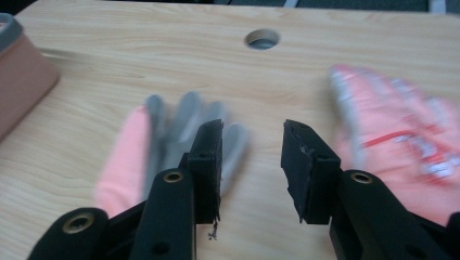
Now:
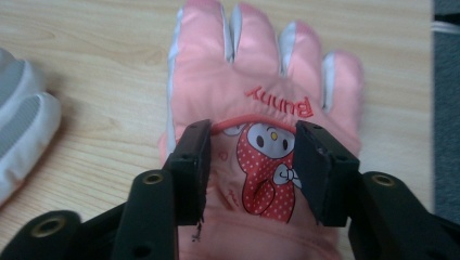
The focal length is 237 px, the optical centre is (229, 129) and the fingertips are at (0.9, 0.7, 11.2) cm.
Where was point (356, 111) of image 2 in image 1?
out of view
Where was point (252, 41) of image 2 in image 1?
[387, 90]
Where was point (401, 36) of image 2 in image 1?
out of view
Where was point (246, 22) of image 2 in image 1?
[378, 79]
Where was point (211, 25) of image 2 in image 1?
[362, 81]
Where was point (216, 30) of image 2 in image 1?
[366, 84]
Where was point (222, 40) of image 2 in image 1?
[371, 90]
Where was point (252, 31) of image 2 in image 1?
[384, 85]
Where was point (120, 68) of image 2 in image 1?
[269, 107]
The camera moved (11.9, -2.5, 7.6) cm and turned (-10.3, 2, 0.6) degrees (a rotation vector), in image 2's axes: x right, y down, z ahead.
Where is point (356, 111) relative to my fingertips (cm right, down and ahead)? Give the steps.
Match in image 1: out of view, so can't triangulate
Estimated depth ≈ 12.1 cm
Right of the camera = (x − centre x) × depth / focal length = (356 − 229) × 12.1 / 237 = 6.5 cm
Down from the camera = (y − centre y) × depth / focal length = (111 − 129) × 12.1 / 237 = -0.9 cm
Offset = (right, down, depth) − fingertips = (6.5, -0.9, 12.1) − (0.9, 0.7, 11.2) = (5.6, -1.6, 0.9) cm
Between the fingers? no
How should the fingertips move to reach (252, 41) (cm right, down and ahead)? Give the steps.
Match in image 1: (387, 90)
Lens distortion: small
With the camera's turn undone = (387, 90) rotated by (10.3, -2, -0.6) degrees = (382, 44)
Disparity in x = 382 − 252 = 130 px
Pixels from centre = 382 − 229 = 153 px
Depth = (focal length × move right − pixels from centre × move ahead) / disparity = (237 × 11.9 − 153 × 7.6) / 130 = (2820.3 − 1162.8) / 130 = 1657.5 / 130 = 12.8 cm
Right of the camera = (x − centre x) × depth / focal length = (252 − 229) × 12.8 / 237 = 1.2 cm
Down from the camera = (y − centre y) × depth / focal length = (41 − 129) × 12.8 / 237 = -4.8 cm
Offset = (right, down, depth) − fingertips = (1.2, -4.8, 12.8) − (0.9, 0.7, 11.2) = (0.3, -5.5, 1.6) cm
Between the fingers? no
